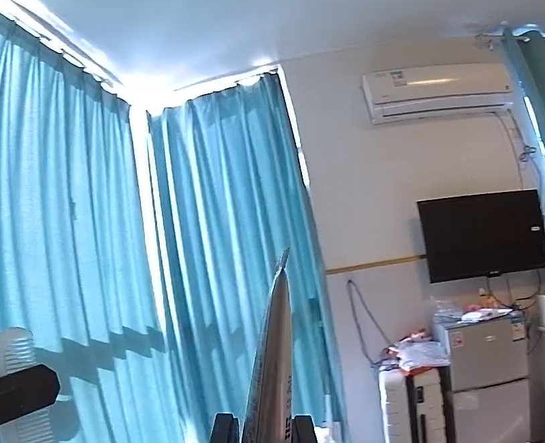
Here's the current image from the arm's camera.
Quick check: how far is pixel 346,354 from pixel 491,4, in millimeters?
~2228 millimeters
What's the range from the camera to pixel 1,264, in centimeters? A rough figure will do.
~116 centimeters
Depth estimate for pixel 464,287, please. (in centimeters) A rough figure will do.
~203 centimeters
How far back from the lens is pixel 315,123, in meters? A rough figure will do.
~2.39 meters
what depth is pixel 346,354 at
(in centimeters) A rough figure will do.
~211 centimeters
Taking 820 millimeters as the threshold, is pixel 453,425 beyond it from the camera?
yep
